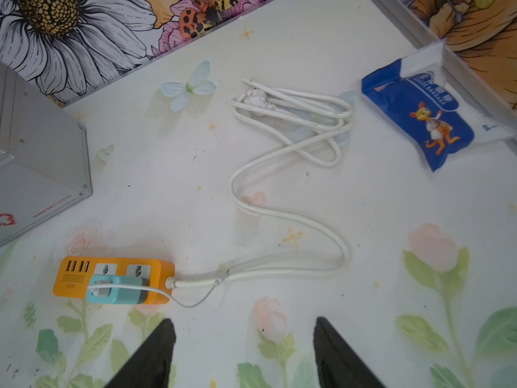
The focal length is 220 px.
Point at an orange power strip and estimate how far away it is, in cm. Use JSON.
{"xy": [77, 270], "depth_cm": 28.7}
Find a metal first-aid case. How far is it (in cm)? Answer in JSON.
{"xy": [14, 158], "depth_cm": 27.5}
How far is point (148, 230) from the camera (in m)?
0.317
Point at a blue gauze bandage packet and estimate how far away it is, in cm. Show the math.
Pixel: (406, 88)
Endpoints: (397, 60), (464, 149)
Apparent span = √((464 - 397)² + (149 - 60)²) = 111 px
Real span ≈ 13.2 cm
Distance from the camera = focal length · real span / apparent span = 220 · 13.2 / 111 = 26.2 cm
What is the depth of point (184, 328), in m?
0.259
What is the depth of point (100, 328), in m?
0.284
